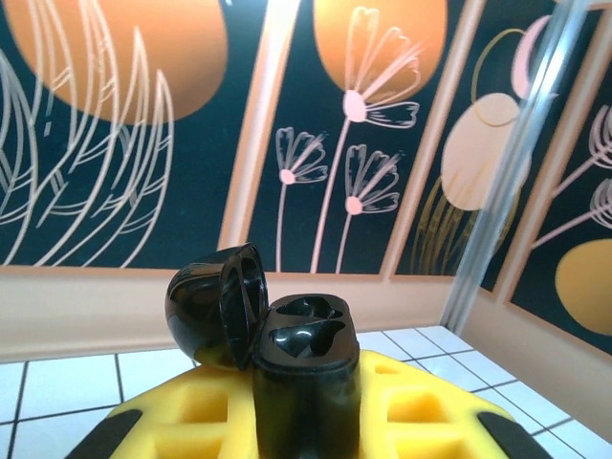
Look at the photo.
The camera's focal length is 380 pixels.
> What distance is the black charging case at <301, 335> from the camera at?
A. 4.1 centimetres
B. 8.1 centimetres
B
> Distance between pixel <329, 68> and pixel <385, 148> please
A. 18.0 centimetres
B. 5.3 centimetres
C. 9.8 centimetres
A
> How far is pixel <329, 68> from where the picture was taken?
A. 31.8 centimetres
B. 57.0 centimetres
B
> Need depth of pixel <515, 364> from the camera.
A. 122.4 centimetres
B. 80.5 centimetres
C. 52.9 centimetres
B
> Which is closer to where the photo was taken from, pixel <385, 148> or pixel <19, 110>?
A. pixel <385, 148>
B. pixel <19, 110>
B
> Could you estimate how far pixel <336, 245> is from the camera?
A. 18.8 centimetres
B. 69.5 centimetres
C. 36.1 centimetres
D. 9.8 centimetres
B
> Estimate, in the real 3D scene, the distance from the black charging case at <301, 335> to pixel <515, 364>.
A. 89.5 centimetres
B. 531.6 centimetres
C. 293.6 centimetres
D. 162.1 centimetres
A
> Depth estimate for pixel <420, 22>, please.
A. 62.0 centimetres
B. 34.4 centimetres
A
